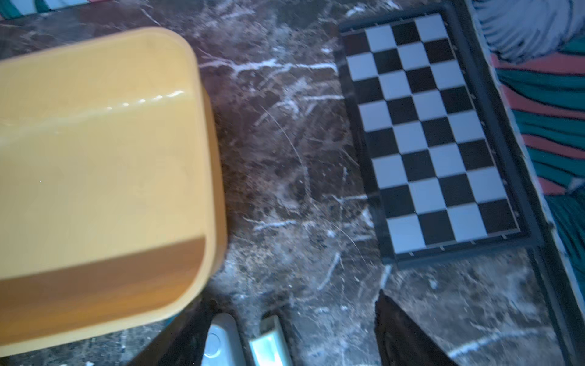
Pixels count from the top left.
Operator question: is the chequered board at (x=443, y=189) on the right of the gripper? yes
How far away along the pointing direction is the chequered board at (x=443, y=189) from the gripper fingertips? roughly 4.3 inches
